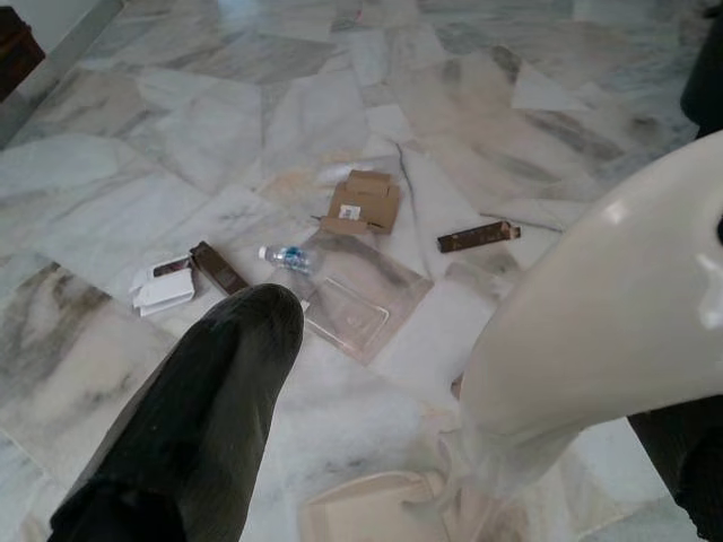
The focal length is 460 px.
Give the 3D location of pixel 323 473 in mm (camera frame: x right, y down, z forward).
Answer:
(-64, 334, 735)

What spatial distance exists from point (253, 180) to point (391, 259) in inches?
17.12

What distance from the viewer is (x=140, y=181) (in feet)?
3.93

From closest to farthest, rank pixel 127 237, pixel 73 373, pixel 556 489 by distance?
pixel 556 489, pixel 73 373, pixel 127 237

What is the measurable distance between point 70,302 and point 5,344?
143 mm

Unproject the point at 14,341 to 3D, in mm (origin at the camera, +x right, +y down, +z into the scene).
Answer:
(-722, 155, 940)

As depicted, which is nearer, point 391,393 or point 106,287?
point 391,393

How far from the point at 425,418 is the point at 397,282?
276 mm

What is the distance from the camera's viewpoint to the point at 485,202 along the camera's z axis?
1.04 metres

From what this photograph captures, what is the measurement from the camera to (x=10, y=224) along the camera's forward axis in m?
1.16

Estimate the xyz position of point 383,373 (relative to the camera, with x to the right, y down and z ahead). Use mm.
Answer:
(36, 192, 823)

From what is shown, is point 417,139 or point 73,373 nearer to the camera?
point 73,373

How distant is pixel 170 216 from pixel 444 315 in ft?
2.30

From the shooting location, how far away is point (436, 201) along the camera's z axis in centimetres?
105.3

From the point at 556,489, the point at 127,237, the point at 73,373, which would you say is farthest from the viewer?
the point at 127,237

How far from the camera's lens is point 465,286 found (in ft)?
2.99

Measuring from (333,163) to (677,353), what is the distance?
1090 mm

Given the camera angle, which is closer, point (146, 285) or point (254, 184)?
point (146, 285)

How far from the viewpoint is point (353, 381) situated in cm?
81.9

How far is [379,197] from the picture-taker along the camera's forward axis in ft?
3.39

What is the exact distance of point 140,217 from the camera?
3.659ft

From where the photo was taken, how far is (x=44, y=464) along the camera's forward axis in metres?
0.79

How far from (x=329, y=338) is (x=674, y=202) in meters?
0.78
